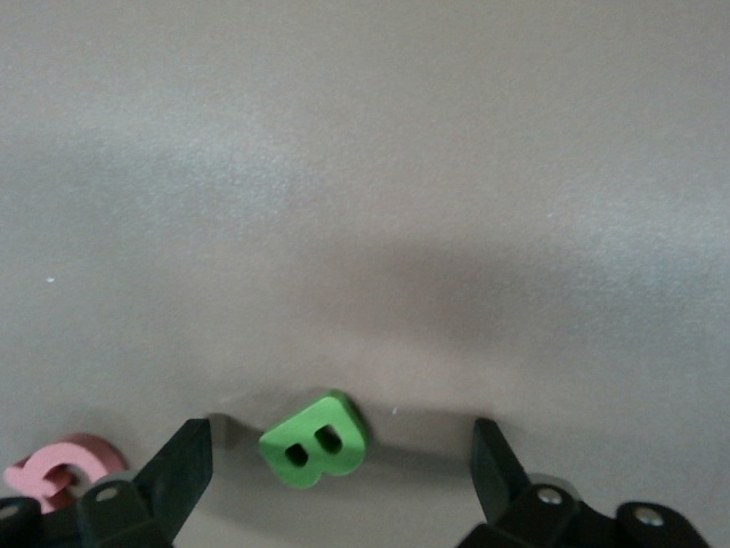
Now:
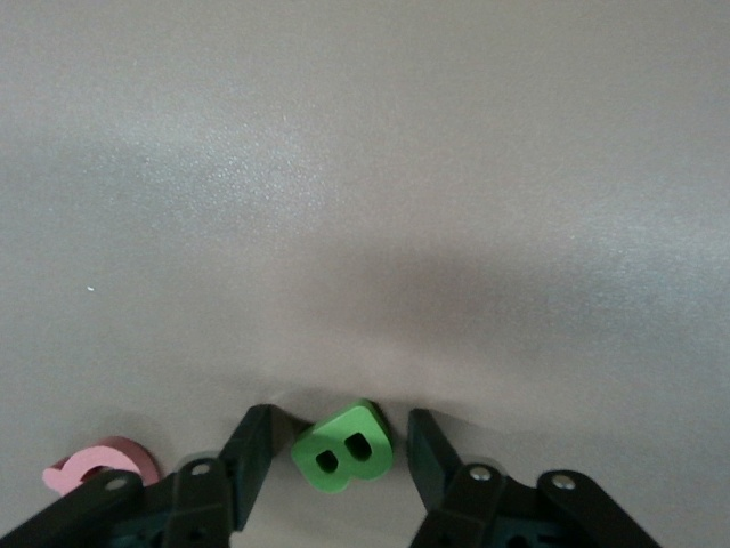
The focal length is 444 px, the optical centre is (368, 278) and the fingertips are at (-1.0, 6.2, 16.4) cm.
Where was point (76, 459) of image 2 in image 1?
[39, 457]
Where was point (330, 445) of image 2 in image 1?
[299, 438]
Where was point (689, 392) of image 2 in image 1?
[698, 392]
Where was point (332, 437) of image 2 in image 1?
[301, 430]
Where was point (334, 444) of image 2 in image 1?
[303, 437]
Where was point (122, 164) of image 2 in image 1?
[79, 149]
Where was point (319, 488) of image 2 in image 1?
[290, 483]
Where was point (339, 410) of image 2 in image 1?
[308, 401]
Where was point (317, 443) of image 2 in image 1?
[286, 436]
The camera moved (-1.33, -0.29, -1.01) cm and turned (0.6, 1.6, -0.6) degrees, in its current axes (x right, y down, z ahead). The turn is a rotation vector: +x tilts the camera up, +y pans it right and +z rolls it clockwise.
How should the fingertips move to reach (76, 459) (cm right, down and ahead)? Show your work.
In image 1: (39, 457)
Lens distortion: small
Corrected for the turn = (39, 457) rotated by (-0.6, -1.6, 0.6) degrees = (16, 463)
Parallax in x = 16 - 76 = -60 px
Pixels from centre = 16 - 368 = -352 px
Depth = (focal length · move right - pixels from centre · move ahead) / parallax = (444 · (-1.33) - (-352) · (-1.01)) / (-60) = (-590.52 - 355.52) / (-60) = -946.04 / (-60) = 15.8 cm
Right of the camera = (x - centre x) · depth / focal length = (76 - 368) · 15.8 / 444 = -10.4 cm
Down from the camera = (y - centre y) · depth / focal length = (459 - 278) · 15.8 / 444 = 6.4 cm
From the fingertips = (right, down, depth) - fingertips = (-10.4, 6.4, 15.8) - (-1.0, 6.2, 16.4) = (-9.4, 0.2, -0.6) cm
Between the fingers? no
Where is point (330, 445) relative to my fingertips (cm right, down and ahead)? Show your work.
In image 1: (299, 438)
Lens distortion: small
Corrected for the turn = (299, 438) rotated by (-0.6, -1.6, 0.6) degrees = (284, 443)
Parallax in x = 284 - 330 = -46 px
Pixels from centre = 284 - 368 = -84 px
Depth = (focal length · move right - pixels from centre · move ahead) / parallax = (444 · (-1.33) - (-84) · (-1.01)) / (-46) = (-590.52 - 84.84) / (-46) = -675.36 / (-46) = 14.7 cm
Right of the camera = (x - centre x) · depth / focal length = (330 - 368) · 14.7 / 444 = -1.3 cm
Down from the camera = (y - centre y) · depth / focal length = (445 - 278) · 14.7 / 444 = 5.5 cm
From the fingertips = (right, down, depth) - fingertips = (-1.3, 5.5, 14.7) - (-1.0, 6.2, 16.4) = (-0.3, -0.7, -1.7) cm
Between the fingers? yes
